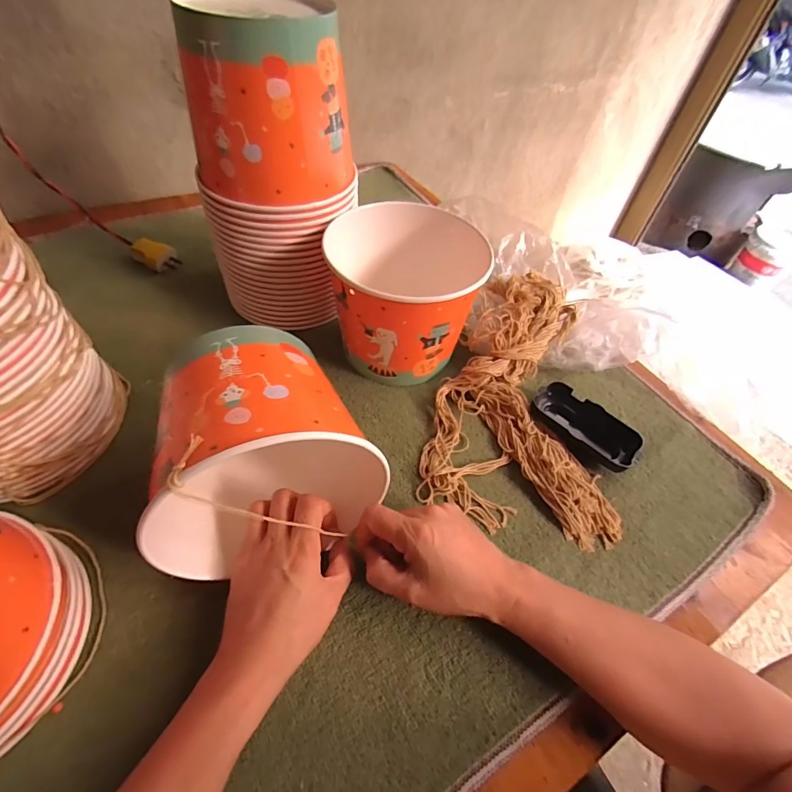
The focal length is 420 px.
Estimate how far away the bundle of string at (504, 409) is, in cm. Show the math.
Edges: (496, 278), (496, 533)
Actual size ≈ 28.1 cm
Size in the image = 533 − 278 = 255 px
Distance = focal length × actual size / size in the image = 420 × 28.1 / 255 = 46.3 cm
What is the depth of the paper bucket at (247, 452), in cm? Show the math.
Edges: (228, 327), (228, 578)
Actual size ≈ 19.6 cm
Size in the image = 578 − 327 = 251 px
Distance = focal length × actual size / size in the image = 420 × 19.6 / 251 = 32.8 cm
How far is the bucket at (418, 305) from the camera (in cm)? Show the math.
Edges: (407, 202), (407, 385)
Actual size ≈ 20.4 cm
Size in the image = 385 − 202 = 183 px
Distance = focal length × actual size / size in the image = 420 × 20.4 / 183 = 46.8 cm
